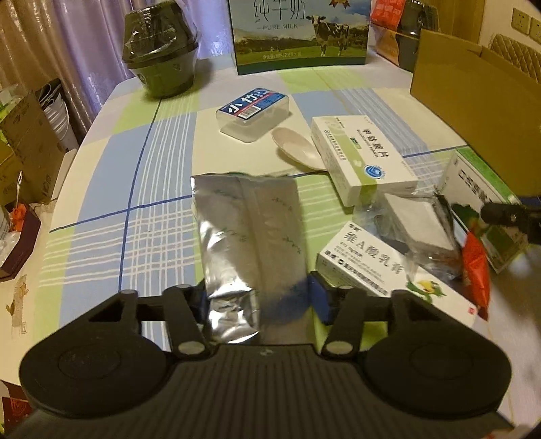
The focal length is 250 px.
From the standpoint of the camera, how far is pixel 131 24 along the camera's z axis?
0.266 m

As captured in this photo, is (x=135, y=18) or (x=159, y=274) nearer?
(x=159, y=274)

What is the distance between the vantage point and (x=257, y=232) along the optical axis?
0.428 ft

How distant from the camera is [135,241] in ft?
0.709

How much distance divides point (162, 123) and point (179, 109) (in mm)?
42

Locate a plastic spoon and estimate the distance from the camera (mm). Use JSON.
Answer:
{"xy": [298, 152], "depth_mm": 258}

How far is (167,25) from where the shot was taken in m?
0.284

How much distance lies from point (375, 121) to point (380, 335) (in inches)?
10.91

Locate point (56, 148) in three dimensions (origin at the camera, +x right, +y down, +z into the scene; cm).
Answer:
(-101.8, -32.5, 88.1)

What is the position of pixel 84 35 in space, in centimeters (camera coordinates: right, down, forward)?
(-95.8, -94.6, 80.7)

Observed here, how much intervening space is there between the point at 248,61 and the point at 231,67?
7.3cm

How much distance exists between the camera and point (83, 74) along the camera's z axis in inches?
38.01

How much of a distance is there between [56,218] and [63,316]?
138 mm

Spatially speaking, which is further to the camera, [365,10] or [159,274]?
[365,10]

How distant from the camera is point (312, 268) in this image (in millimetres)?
190

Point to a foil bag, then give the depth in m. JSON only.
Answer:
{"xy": [250, 236], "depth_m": 0.127}

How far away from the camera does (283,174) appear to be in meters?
0.255

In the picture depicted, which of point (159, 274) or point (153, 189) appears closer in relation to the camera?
point (159, 274)

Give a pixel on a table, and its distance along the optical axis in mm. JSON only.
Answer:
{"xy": [101, 188], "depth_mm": 264}

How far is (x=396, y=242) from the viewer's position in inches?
6.34
